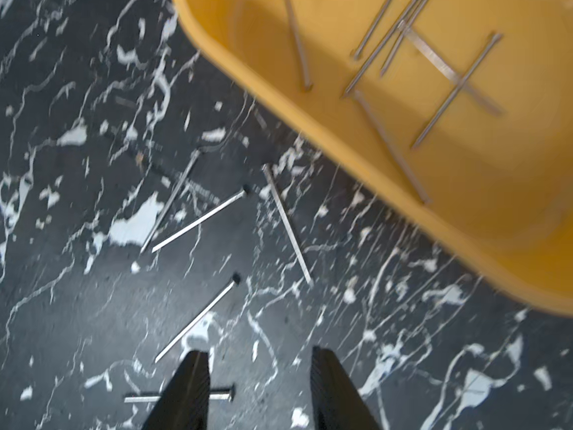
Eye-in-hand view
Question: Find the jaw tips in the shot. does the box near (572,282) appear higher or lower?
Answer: higher

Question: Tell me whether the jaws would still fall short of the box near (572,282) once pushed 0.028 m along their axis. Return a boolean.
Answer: true

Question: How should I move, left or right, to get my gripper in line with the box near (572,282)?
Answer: right

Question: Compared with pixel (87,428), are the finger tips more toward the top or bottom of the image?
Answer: top

